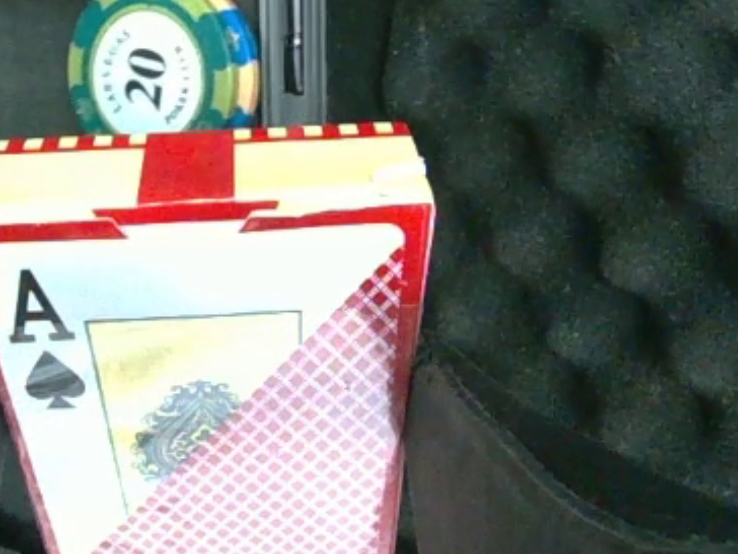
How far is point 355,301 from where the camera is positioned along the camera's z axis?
0.410 feet

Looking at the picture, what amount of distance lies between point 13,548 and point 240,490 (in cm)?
6.8

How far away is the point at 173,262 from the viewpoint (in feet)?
0.380

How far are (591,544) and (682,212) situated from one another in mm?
107

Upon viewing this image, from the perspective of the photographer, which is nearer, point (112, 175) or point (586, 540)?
point (586, 540)

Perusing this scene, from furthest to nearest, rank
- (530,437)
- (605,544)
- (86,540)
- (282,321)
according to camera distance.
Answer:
(86,540), (282,321), (530,437), (605,544)

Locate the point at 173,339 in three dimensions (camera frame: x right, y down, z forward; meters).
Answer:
(-0.028, 0.009, 0.125)

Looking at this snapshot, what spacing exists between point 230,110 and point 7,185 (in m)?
0.059

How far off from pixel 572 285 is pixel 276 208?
82 millimetres

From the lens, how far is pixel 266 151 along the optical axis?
0.405 feet

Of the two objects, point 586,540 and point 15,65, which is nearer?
point 586,540

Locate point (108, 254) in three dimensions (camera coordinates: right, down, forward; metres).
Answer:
(-0.035, -0.003, 0.113)

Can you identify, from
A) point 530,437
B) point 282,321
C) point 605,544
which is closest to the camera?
point 605,544

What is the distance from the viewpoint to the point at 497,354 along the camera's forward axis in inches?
7.41

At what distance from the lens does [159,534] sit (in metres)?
0.152

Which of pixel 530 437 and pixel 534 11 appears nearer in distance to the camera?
pixel 530 437

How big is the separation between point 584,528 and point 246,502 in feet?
0.289

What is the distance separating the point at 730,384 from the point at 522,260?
4.2cm

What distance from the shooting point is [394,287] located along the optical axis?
12.5 cm

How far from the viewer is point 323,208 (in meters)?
0.114

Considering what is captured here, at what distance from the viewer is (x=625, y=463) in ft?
0.314

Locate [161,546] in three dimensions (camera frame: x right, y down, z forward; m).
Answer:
(-0.037, 0.048, 0.154)

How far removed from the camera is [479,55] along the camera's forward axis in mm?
177
